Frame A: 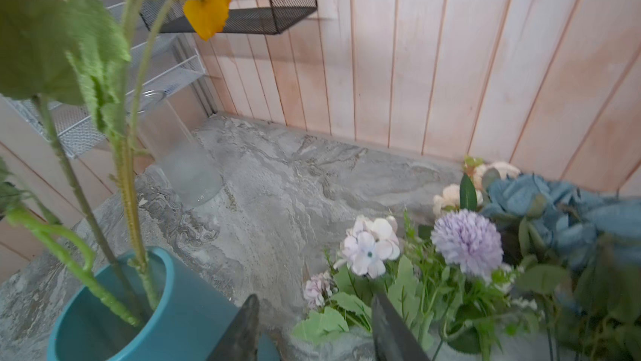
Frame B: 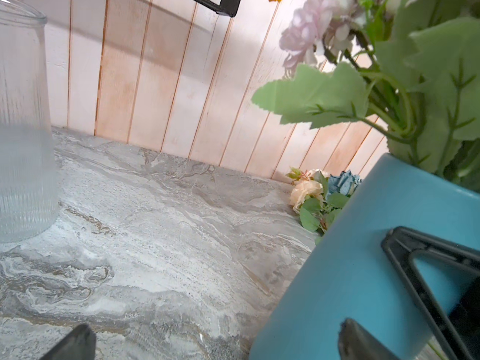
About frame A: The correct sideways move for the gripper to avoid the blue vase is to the right.
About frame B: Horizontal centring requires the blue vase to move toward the left.
